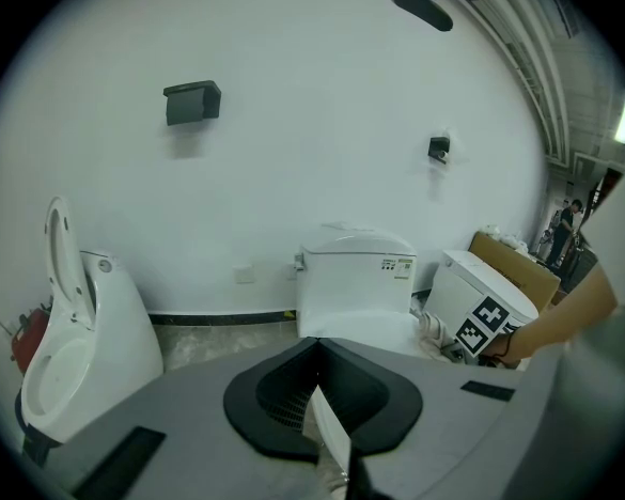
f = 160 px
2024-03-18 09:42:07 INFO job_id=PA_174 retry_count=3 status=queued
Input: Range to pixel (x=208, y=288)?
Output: 746 mm
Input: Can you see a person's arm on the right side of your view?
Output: Yes, an arm is visible.
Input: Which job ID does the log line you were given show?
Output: The log line shows job ID PA_174.
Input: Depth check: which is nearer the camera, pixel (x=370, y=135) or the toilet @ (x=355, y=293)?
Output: the toilet @ (x=355, y=293)
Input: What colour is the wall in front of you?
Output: The wall is white.
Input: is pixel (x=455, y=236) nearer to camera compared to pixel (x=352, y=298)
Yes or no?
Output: no
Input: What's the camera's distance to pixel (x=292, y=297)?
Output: 885 mm
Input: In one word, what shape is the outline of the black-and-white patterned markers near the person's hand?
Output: Square
